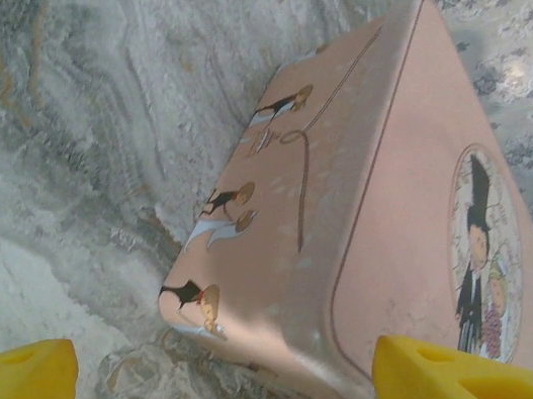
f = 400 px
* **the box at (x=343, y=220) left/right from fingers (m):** 0.04 right
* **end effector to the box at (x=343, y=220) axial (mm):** 41
